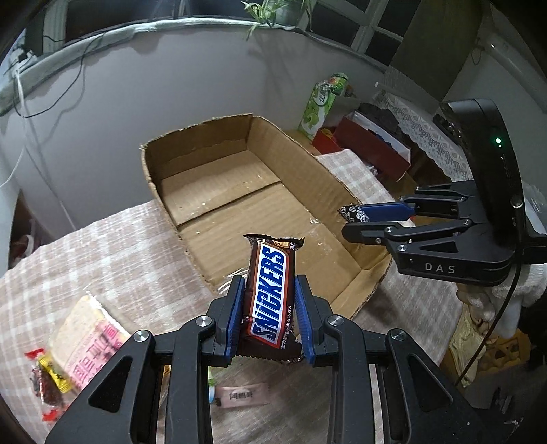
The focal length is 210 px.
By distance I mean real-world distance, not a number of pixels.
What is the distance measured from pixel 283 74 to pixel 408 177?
845 mm

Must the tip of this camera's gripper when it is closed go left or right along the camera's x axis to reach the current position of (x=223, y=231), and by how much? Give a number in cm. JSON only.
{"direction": "left", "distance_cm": 5.1}

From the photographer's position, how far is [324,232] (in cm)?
25.3

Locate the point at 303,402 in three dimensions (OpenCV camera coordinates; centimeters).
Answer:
(3.2, 16.7, 14.5)

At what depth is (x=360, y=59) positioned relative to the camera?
636 mm

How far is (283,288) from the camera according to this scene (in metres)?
0.110

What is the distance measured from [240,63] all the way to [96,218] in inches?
28.27

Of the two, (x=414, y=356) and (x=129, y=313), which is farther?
(x=129, y=313)

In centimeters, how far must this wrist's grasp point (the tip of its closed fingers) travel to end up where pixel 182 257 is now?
11.6

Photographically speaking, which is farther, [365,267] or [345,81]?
[345,81]

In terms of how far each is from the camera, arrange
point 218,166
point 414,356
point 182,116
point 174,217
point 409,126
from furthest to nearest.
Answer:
1. point 409,126
2. point 182,116
3. point 218,166
4. point 174,217
5. point 414,356

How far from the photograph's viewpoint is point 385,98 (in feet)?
2.895

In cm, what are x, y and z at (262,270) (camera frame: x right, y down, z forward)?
(-0.4, 2.4, 11.4)

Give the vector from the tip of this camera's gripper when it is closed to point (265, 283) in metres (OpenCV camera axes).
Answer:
(-0.002, -0.004, -0.020)

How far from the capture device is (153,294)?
0.570 feet

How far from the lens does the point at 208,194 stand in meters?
0.246

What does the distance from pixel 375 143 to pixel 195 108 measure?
2.033 ft

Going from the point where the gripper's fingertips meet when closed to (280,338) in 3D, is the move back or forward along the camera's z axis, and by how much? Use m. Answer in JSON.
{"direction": "back", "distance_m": 0.034}

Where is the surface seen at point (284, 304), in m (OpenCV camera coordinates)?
(0.008, 0.041, 0.105)

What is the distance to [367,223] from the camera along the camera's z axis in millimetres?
161

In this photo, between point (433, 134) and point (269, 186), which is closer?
point (269, 186)

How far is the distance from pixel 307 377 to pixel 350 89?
95.8cm

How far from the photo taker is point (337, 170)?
1.139 feet

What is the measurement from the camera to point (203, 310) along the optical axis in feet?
0.591

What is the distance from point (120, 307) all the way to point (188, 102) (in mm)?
566

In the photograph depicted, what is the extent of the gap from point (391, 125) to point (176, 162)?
3.358 ft

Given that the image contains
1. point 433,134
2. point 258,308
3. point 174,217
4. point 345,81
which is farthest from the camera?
point 433,134
